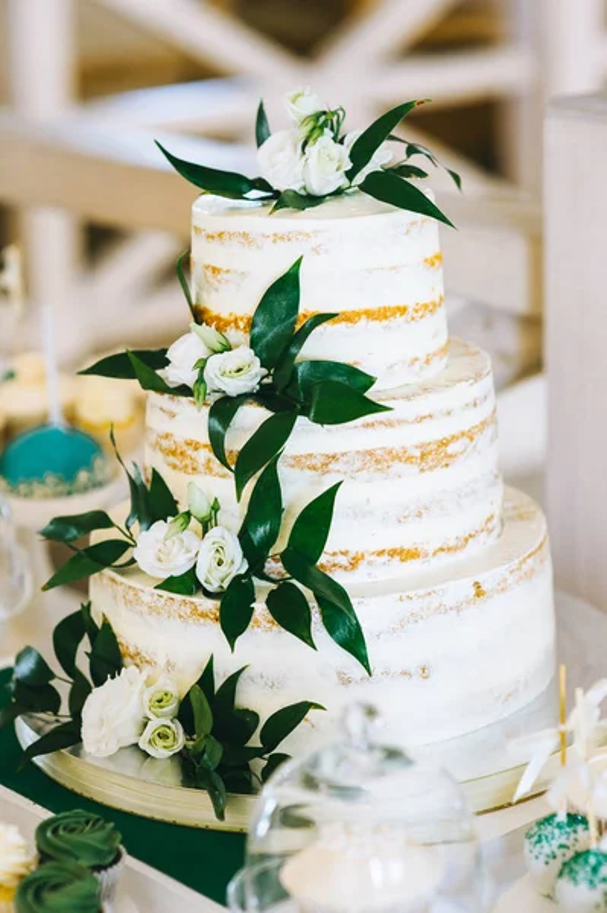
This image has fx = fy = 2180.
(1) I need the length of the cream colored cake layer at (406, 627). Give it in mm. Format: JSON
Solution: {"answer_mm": 259}
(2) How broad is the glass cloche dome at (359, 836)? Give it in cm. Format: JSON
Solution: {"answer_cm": 11.3}
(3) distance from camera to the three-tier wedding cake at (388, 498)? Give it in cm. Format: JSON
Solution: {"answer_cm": 130.4}
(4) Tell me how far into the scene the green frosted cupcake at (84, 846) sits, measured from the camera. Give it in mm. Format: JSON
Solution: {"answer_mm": 1182}
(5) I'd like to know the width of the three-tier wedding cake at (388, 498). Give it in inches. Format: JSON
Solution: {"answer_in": 9.5}
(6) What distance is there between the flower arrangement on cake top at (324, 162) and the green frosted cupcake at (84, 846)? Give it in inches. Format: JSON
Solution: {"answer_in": 16.7}
